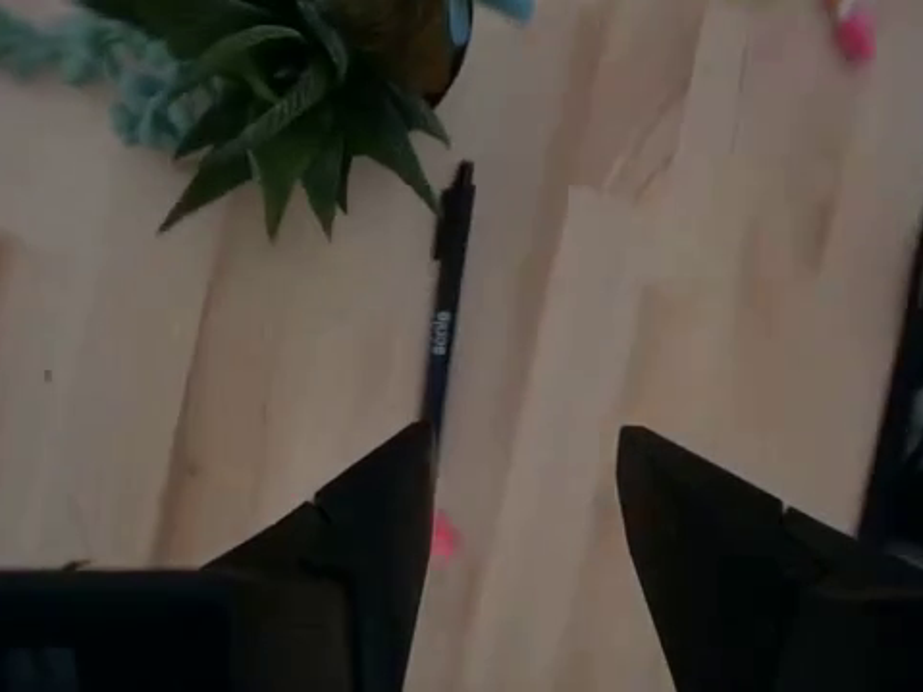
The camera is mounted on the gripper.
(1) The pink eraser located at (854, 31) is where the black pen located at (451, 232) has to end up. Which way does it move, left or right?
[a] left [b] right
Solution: [b] right
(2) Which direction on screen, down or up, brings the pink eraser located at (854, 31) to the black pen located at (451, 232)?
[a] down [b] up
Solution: [a] down
